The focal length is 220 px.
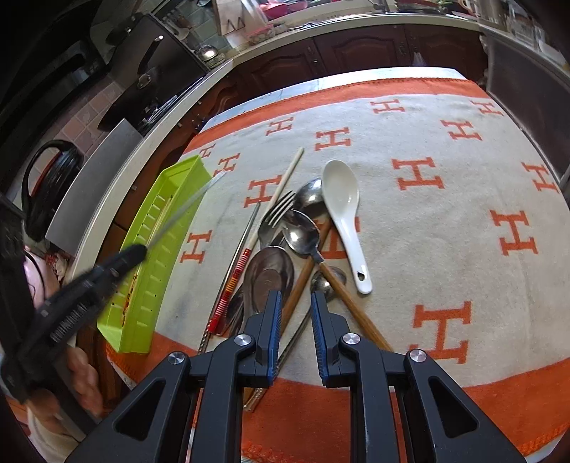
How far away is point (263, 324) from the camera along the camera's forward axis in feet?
0.293

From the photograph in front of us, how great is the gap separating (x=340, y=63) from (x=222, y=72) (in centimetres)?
46.4

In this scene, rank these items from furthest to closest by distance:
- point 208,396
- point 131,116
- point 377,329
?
1. point 131,116
2. point 377,329
3. point 208,396

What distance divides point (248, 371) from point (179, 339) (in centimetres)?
18.5

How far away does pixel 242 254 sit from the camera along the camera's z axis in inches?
8.38

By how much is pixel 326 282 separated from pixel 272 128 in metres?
0.284

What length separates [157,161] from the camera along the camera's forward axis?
44.1cm

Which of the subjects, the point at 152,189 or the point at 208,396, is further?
the point at 152,189

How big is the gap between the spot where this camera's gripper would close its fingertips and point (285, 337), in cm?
4.9

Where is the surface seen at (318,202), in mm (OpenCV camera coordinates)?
(22, -38, 195)

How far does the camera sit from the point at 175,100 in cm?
52.7

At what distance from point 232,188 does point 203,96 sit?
544 millimetres

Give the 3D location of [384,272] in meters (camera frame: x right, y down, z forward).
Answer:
(0.068, 0.021, 0.156)

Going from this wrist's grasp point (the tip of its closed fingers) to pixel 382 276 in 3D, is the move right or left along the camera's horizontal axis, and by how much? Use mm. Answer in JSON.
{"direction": "right", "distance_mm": 65}

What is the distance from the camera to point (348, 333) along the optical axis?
0.083m

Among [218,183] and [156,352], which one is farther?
[218,183]

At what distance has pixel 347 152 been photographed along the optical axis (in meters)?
0.233

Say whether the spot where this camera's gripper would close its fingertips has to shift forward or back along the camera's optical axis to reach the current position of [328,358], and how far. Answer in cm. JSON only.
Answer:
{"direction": "back", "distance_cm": 5.7}

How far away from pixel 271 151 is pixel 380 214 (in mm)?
189

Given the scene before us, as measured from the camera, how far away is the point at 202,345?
184mm

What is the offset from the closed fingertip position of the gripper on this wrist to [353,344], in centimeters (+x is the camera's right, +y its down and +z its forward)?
(2.1, 0.2, -5.4)

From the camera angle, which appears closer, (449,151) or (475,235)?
(475,235)

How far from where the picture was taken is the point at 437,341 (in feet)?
0.379

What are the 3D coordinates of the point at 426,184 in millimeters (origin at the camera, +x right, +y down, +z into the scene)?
(124, -57, 174)

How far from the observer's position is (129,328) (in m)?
0.185

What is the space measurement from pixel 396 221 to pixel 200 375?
0.574ft

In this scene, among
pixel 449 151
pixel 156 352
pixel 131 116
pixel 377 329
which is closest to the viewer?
pixel 377 329
